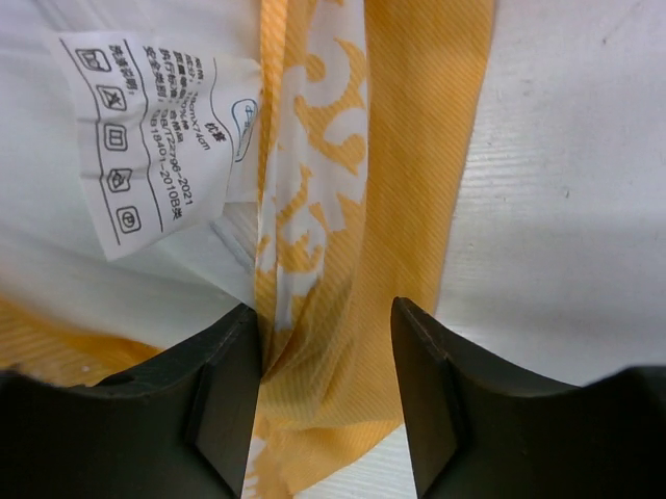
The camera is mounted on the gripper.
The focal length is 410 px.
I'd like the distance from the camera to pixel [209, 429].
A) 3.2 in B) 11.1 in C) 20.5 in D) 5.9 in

A)

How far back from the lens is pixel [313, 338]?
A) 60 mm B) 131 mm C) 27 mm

B)

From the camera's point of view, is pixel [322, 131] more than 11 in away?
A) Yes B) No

B)

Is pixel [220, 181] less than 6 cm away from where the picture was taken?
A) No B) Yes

A)

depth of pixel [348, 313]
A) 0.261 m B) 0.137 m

B)

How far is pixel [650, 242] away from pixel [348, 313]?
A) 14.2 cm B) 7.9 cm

A)

